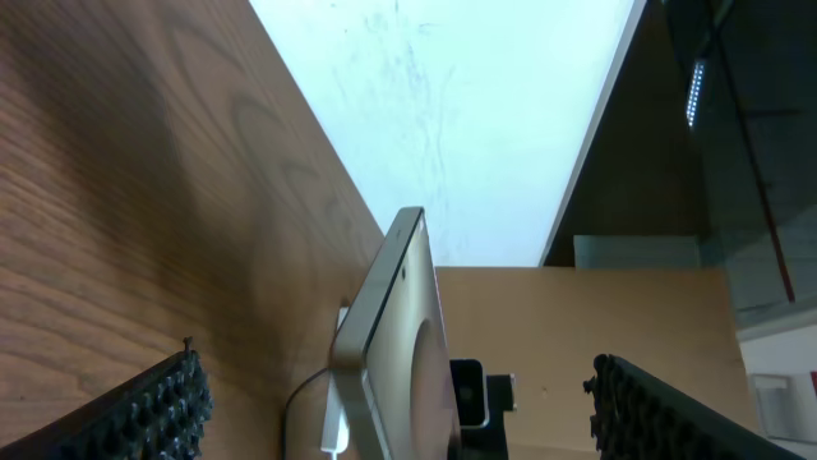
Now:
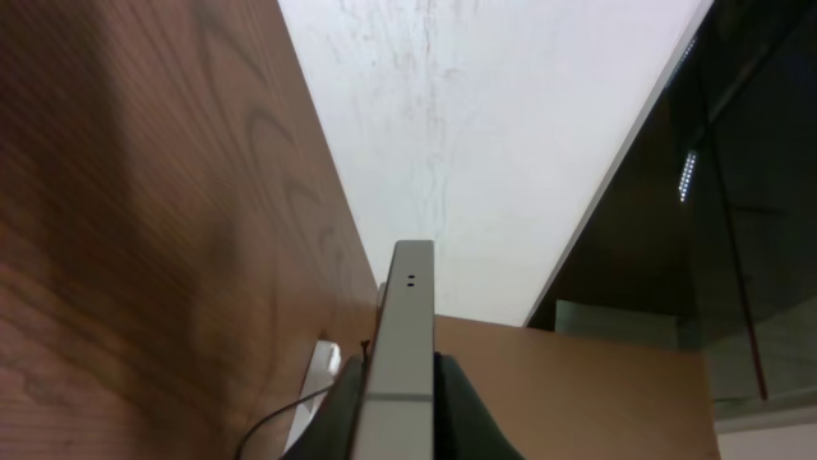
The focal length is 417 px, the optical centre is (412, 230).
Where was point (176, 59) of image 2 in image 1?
[148, 63]
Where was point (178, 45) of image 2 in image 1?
[147, 49]
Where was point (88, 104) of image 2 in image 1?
[74, 123]
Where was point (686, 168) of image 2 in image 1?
[694, 80]
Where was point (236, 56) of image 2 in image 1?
[207, 48]
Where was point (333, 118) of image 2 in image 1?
[317, 91]
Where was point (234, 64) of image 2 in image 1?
[206, 56]
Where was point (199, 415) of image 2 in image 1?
[239, 390]
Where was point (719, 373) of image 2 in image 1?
[743, 283]
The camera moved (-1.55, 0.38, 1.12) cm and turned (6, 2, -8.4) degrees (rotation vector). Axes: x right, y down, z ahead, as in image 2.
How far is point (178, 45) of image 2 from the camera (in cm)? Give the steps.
Same point in image 1: (147, 49)
Lens distortion: small
Without the rotation = (147, 49) rotated by (-6, -2, 8.4) degrees = (164, 59)
Shift in x = 164 - 178 = -14 px
Pixels from centre = 164 - 412 = -248 px
Depth = (focal length * move right - pixels from centre * move ahead) / shift = (417 * (-1.55) - (-248) * 1.12) / (-14) = (-646.35 - (-277.76)) / (-14) = -368.59 / (-14) = 26.3 cm
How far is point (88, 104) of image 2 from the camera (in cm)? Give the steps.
Same point in image 1: (74, 123)
Lens distortion: small
Without the rotation = (74, 123) rotated by (-6, -2, 8.4) degrees = (75, 117)
Shift in x = 75 - 88 = -13 px
Pixels from centre = 75 - 412 = -337 px
Depth = (focal length * move right - pixels from centre * move ahead) / shift = (417 * (-1.55) - (-337) * 1.12) / (-13) = (-646.35 - (-377.44)) / (-13) = -268.91 / (-13) = 20.7 cm
